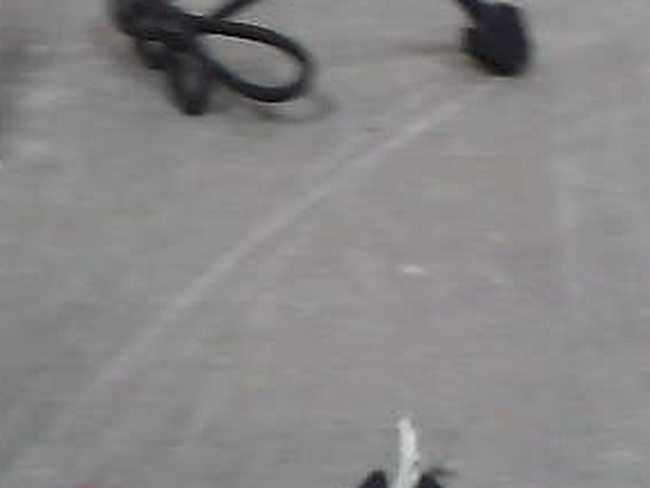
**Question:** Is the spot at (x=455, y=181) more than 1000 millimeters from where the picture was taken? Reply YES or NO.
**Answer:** NO

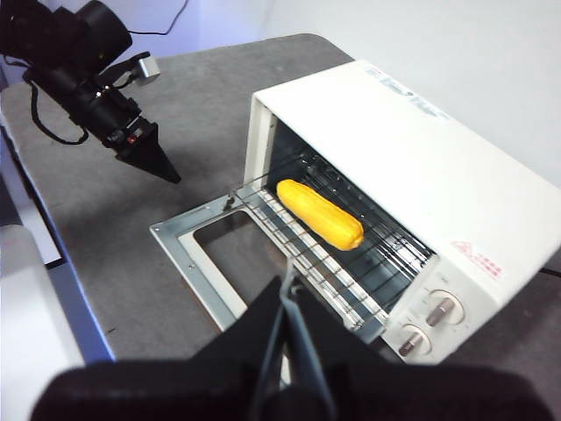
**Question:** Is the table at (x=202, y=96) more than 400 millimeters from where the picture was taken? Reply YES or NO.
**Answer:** YES

